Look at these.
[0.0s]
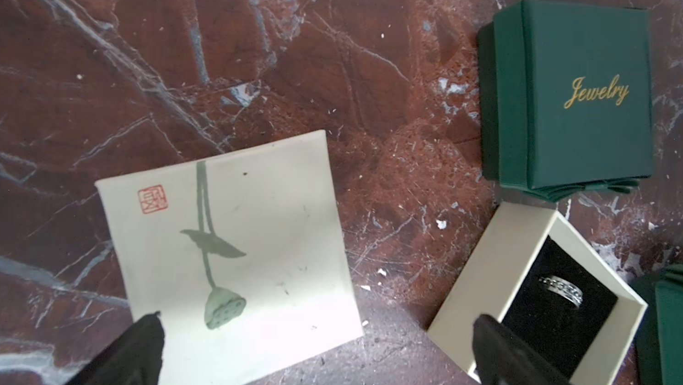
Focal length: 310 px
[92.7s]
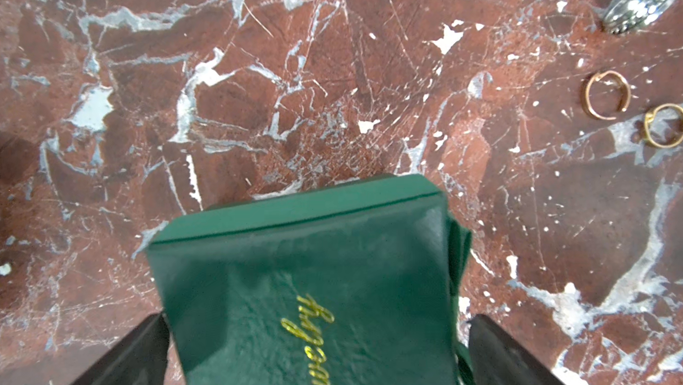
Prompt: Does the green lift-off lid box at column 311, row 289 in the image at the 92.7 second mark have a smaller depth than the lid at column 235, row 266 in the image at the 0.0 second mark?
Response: yes

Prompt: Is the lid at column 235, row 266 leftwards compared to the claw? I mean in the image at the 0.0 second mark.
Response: yes

